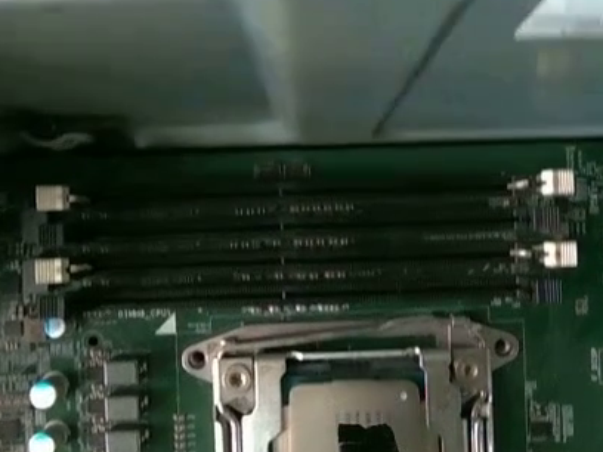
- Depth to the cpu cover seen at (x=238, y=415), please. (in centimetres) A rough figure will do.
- about 18 centimetres
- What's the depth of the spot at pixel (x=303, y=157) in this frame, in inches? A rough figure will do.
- about 7 inches
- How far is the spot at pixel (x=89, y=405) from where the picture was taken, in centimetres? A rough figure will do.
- about 18 centimetres
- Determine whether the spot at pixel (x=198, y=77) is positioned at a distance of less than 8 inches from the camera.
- yes
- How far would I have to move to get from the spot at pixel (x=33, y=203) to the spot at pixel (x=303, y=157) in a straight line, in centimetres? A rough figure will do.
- about 8 centimetres
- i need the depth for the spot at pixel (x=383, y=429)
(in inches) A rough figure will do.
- about 6 inches
